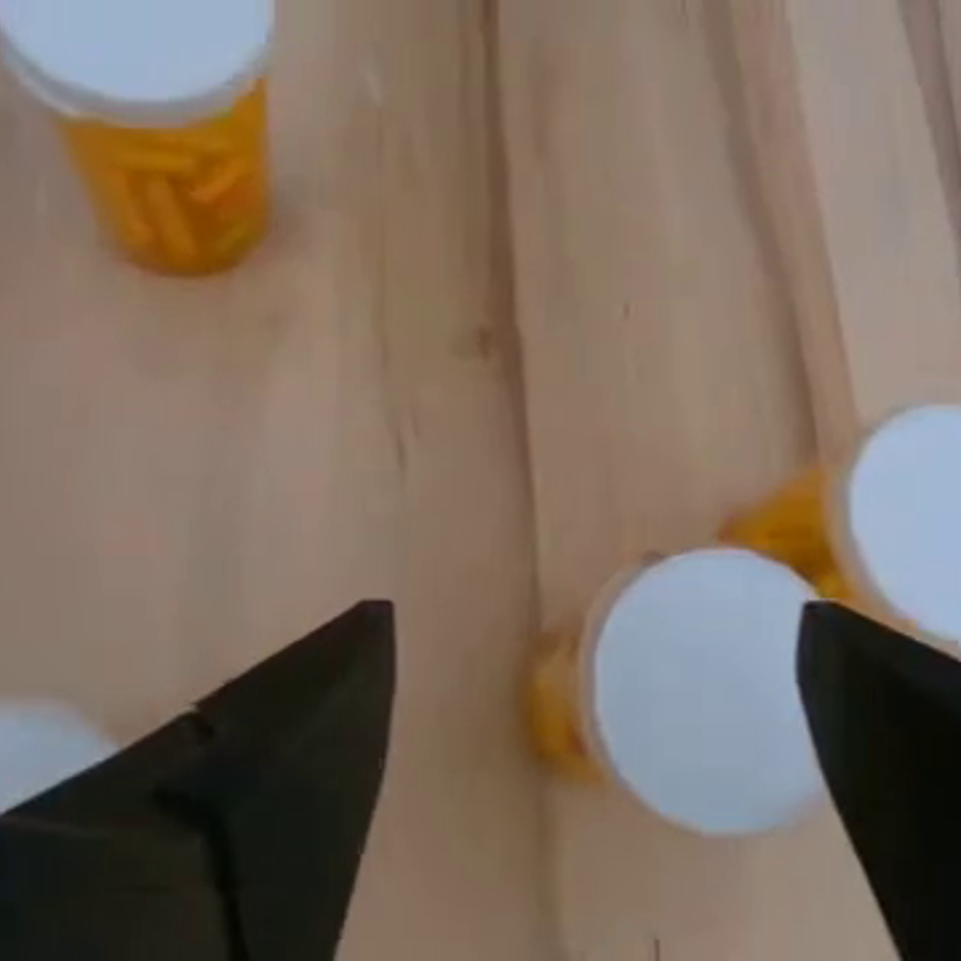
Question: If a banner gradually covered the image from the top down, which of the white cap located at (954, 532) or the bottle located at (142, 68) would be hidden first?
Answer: the bottle

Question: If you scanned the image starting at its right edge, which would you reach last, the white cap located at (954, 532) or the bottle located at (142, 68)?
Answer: the bottle

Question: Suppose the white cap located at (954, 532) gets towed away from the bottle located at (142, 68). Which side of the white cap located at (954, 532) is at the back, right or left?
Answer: left

